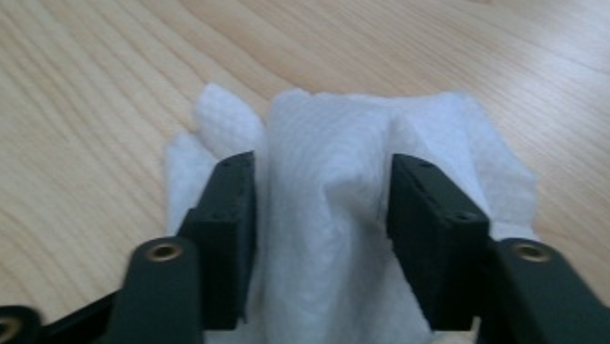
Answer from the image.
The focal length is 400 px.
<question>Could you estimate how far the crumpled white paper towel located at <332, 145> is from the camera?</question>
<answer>It's roughly 0.094 m from the lens.</answer>
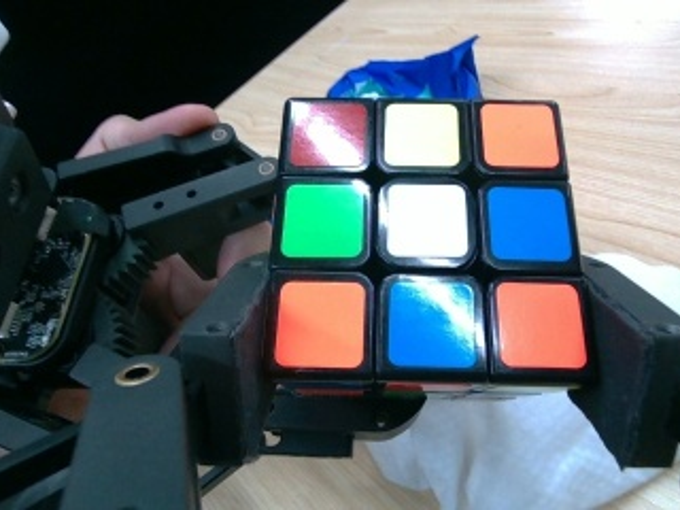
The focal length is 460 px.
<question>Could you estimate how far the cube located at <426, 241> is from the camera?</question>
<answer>It's roughly 0.084 m from the lens.</answer>
